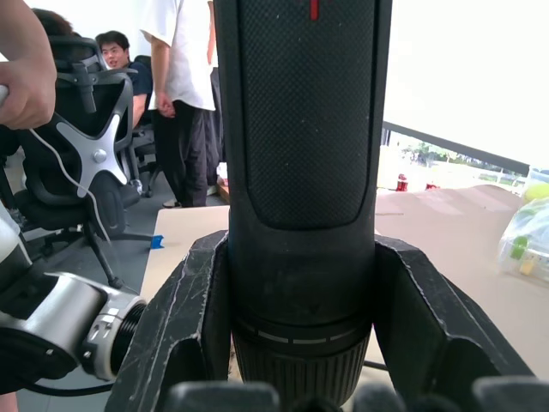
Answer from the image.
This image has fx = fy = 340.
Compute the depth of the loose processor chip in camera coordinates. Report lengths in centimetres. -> Loose processor chip not visible.
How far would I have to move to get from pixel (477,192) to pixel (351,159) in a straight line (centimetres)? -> 86.2
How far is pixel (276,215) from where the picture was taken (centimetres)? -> 6.6
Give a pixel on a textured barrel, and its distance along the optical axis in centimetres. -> (302,111), 6.0 cm
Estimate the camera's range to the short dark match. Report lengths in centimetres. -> Not visible.
